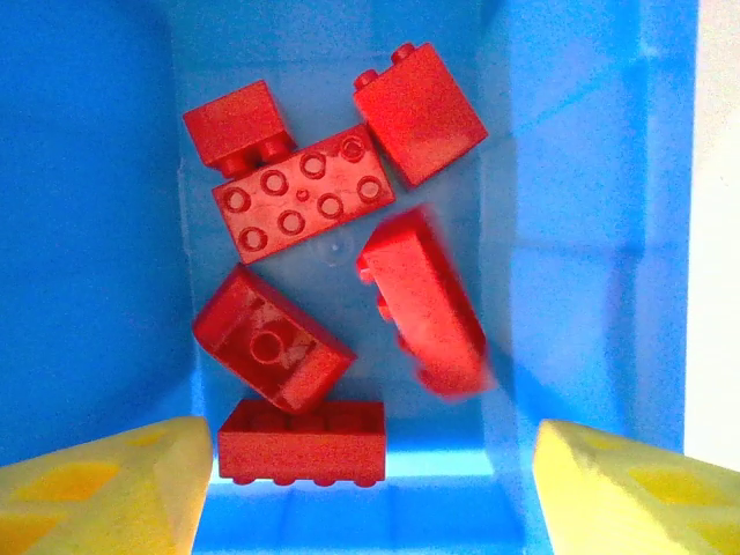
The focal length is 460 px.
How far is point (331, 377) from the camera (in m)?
0.174
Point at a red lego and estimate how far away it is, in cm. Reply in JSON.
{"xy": [412, 104], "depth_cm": 15.9}
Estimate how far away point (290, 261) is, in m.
0.192
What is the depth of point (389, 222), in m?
0.180
